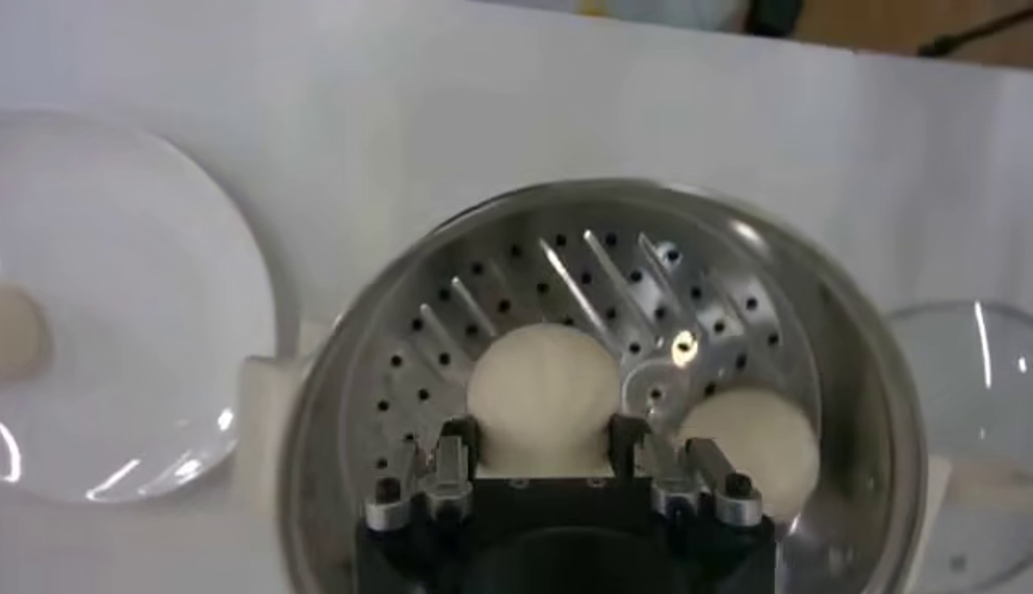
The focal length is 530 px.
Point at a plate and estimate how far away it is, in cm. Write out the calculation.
Location: (131, 252)
Edges: (138, 133), (138, 499)
Span in pixels = 499 - 133 = 366 px
Actual span ~ 29.6 cm
Distance = focal length * actual span / span in pixels = 530 * 29.6 / 366 = 42.9 cm
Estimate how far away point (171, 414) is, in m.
0.440
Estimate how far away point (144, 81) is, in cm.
40.1
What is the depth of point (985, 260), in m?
0.455
